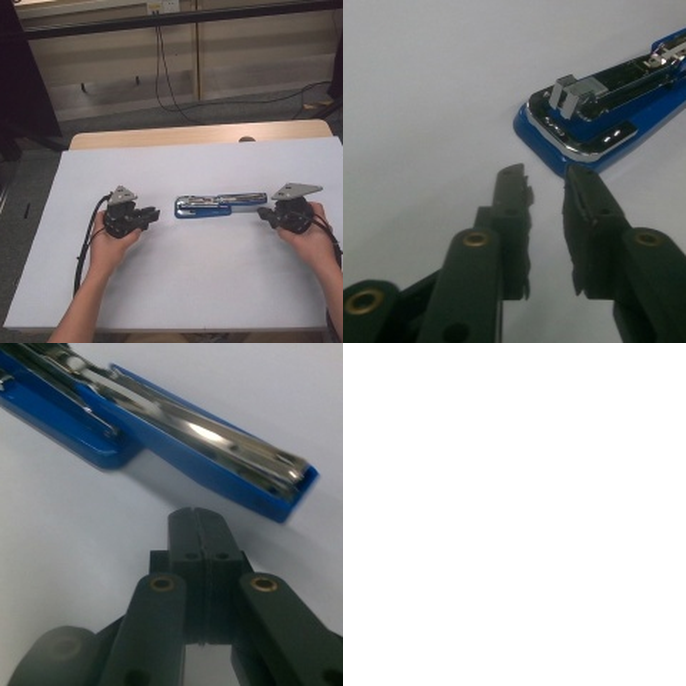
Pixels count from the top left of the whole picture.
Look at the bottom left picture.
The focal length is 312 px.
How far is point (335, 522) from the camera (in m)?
0.146
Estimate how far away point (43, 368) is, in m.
0.165
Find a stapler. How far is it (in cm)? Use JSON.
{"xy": [149, 425], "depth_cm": 13.4}
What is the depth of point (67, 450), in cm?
16.8
